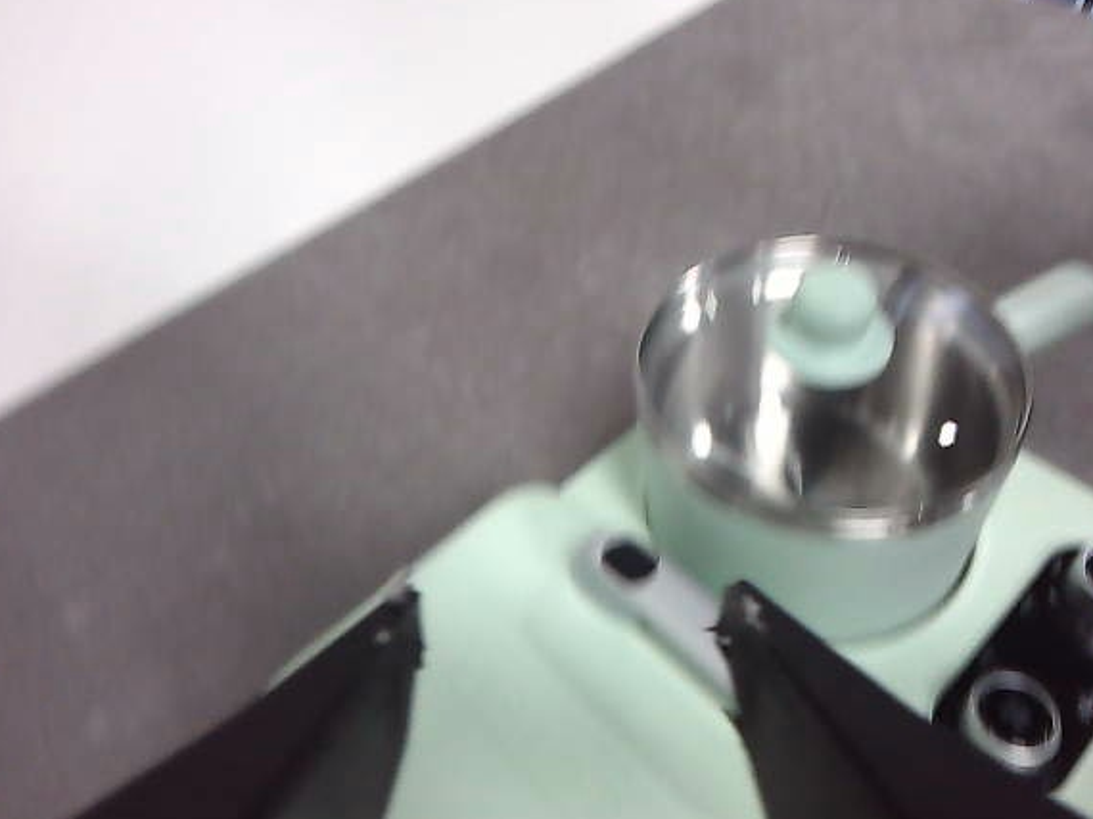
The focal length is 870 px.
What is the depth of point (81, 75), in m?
0.542
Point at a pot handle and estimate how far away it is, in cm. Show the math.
Location: (1061, 302)
Edges: (1038, 276), (1069, 334)
Size in pixels = √((1069 − 1038)² + (334 − 276)²) = 66 px
Physical size ≈ 3.2 cm
Distance = focal length × physical size / size in pixels = 870 × 3.2 / 66 = 42.2 cm
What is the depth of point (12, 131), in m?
0.530
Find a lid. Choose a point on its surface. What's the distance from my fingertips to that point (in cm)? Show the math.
Where the fingertips would meet: pixel (581, 613), depth ≈ 12.3 cm
Lid: pixel (877, 350), depth ≈ 34.4 cm
Forward = object depth − fingertip depth = 34.4 − 12.3 = 22.1 cm
Right of the fingertips ≈ 11.8 cm
Down from the fingertips ≈ -5.1 cm
Distance = √(forward² + right² + down²) = √(22.1² + 11.8² + (-5.1)²) = 25.6 cm
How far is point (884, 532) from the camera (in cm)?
31.7
